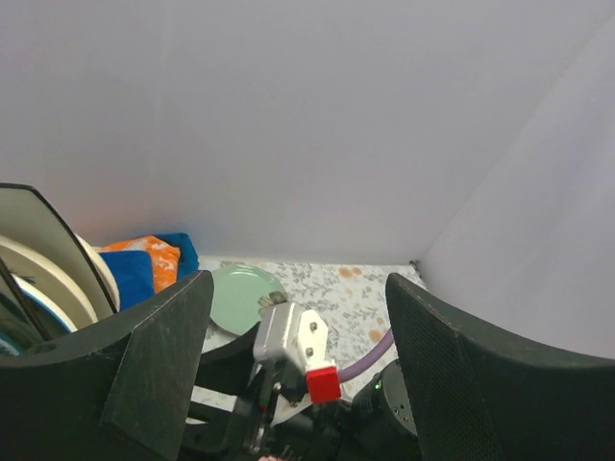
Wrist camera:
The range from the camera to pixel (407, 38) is 26.7 inches.
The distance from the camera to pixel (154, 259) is 30.2 inches.
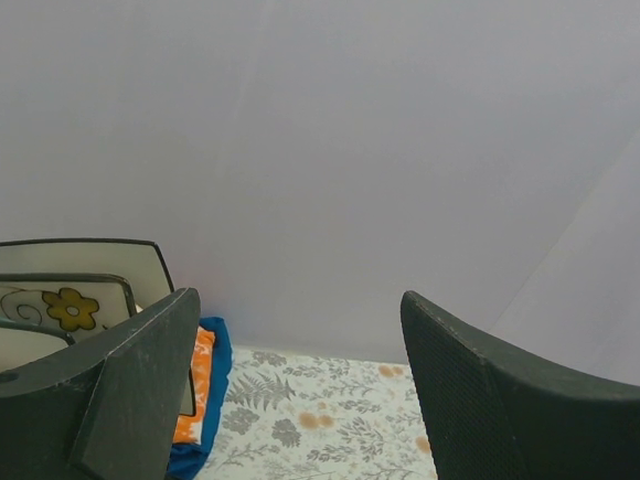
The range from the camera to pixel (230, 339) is 37.7 inches.
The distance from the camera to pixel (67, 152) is 26.7 inches.
